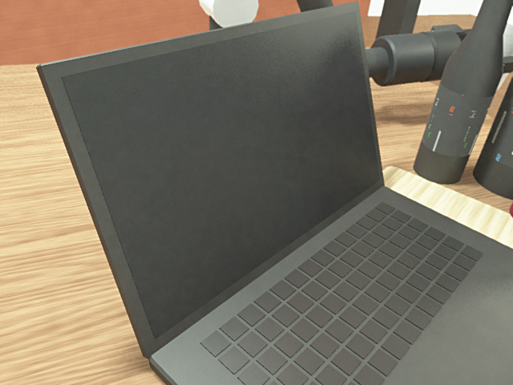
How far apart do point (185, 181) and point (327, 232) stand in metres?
0.176

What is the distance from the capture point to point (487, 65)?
472mm

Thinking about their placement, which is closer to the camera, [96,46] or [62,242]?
[62,242]

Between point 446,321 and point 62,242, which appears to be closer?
point 446,321

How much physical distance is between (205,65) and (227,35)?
0.033 m

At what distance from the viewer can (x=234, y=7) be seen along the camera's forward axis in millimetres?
484

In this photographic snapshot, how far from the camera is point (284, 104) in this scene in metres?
0.391

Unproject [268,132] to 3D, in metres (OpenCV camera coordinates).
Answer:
(0.011, -0.051, 0.380)

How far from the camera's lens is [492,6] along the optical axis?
1.486ft

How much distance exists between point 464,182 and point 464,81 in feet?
0.453

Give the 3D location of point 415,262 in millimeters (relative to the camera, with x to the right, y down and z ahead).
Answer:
(147, 65, 413)

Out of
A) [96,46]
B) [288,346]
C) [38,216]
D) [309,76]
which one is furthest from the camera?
[96,46]

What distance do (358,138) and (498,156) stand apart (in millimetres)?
187

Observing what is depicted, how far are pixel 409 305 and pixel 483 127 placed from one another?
0.449 meters

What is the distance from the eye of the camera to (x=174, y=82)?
311mm

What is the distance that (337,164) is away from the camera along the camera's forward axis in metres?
0.452

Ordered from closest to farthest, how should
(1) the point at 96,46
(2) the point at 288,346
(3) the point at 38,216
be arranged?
(2) the point at 288,346, (3) the point at 38,216, (1) the point at 96,46

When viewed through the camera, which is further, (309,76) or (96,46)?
(96,46)

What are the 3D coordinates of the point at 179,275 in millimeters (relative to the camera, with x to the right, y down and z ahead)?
(-56, 60, 325)

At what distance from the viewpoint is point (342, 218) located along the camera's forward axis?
46.2cm

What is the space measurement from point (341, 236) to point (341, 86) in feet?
0.490

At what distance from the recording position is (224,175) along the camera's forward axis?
1.143 ft

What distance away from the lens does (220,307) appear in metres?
0.354
